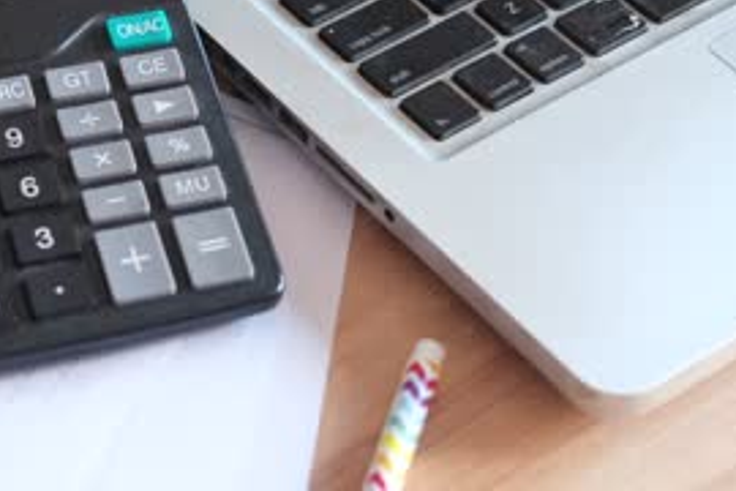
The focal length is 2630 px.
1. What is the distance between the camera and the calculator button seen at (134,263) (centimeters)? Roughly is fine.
Depth: 70 cm.
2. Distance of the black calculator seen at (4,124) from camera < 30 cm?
No
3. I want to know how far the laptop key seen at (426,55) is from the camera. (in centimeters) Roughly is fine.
The depth is 75 cm.
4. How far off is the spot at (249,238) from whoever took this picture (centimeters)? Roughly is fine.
That's 71 cm.
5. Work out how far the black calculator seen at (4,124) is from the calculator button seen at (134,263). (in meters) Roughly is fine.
~0.06 m
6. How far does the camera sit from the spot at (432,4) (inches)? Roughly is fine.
About 30 in from the camera.
